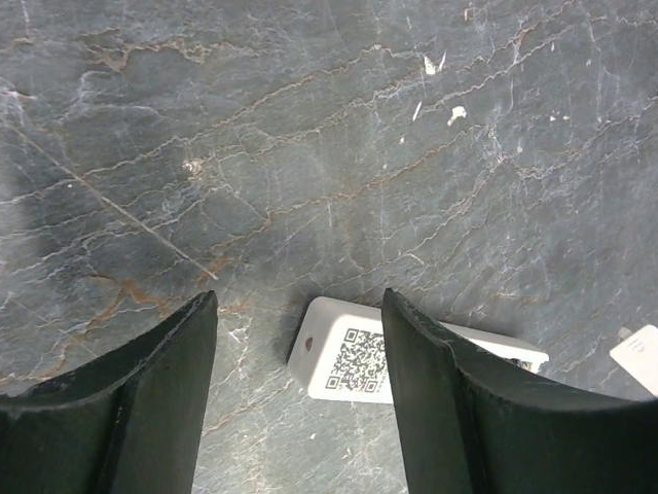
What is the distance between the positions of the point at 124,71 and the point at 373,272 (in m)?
0.120

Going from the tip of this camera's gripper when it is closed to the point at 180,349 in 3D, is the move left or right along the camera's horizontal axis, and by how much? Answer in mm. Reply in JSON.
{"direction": "left", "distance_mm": 25}

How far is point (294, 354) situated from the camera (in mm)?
176

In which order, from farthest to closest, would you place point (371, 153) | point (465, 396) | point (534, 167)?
point (534, 167)
point (371, 153)
point (465, 396)

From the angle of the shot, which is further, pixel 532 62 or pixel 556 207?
pixel 556 207

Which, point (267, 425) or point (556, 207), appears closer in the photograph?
point (267, 425)

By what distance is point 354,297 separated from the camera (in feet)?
0.623

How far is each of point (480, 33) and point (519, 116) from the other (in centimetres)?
4.6

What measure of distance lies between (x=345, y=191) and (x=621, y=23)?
18.0 cm

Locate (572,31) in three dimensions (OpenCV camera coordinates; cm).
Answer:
(11.5, -10.2, 21.5)

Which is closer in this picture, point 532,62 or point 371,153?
point 371,153

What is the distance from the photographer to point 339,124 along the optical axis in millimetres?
164

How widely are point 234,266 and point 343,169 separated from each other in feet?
0.181

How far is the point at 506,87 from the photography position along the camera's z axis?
7.97 inches

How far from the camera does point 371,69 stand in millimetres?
165

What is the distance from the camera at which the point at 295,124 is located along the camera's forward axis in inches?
6.09

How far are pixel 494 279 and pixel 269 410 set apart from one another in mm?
133

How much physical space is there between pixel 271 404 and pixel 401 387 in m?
0.080

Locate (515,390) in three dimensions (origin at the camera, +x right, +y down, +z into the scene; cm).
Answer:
(3.0, 2.4, 7.4)

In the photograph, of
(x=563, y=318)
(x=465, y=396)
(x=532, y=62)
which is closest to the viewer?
(x=465, y=396)

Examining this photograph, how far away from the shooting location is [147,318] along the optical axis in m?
0.146

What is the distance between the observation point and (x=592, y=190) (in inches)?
10.23

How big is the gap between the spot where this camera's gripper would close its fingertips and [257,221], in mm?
34

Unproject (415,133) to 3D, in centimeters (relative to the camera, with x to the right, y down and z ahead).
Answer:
(3.5, -4.6, 18.3)

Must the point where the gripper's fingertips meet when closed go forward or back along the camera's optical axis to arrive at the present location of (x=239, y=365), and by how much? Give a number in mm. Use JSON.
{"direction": "forward", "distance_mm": 21}

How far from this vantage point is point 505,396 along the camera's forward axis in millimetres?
68

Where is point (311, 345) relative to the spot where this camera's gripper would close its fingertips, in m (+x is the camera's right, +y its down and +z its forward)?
(0.003, 0.017, 0.018)
